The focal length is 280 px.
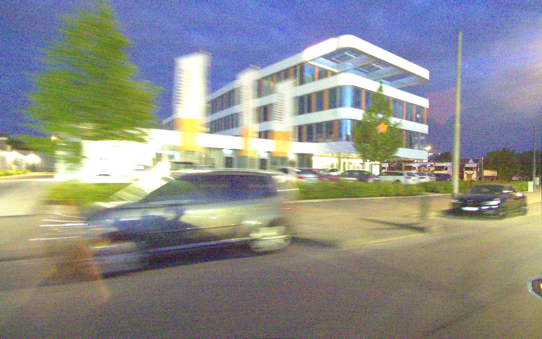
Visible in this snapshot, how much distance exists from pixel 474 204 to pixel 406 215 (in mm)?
2531

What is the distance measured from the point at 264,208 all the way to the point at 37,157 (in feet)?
255

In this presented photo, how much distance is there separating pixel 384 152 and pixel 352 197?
359 inches

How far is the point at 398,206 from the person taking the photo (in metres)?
14.3

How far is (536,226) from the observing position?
947 centimetres

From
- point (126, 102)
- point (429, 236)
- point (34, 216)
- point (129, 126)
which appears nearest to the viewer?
point (429, 236)

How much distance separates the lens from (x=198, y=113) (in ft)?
39.3

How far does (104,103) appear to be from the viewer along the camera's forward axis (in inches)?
443

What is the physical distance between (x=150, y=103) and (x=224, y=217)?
33.2 ft

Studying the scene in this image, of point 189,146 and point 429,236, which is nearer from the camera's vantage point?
point 429,236

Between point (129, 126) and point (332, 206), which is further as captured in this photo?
point (129, 126)

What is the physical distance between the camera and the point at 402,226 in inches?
333

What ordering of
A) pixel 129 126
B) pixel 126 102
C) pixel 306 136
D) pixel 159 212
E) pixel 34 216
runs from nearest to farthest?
pixel 159 212
pixel 34 216
pixel 126 102
pixel 129 126
pixel 306 136

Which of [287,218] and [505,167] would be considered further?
[505,167]

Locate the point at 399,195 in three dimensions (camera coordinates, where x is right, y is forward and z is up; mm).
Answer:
(8502, 18775, -1528)

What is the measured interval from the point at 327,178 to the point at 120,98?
12.8 m

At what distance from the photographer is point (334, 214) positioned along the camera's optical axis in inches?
427

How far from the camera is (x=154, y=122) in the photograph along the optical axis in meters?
13.7

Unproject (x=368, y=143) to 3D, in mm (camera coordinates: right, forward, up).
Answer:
(8865, 25763, 2478)

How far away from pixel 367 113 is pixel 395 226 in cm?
1831

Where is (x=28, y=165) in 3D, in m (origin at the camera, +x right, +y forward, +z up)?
(-53.49, 60.82, 1.27)

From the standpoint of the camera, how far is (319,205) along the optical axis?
13.3 m

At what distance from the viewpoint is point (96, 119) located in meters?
11.1
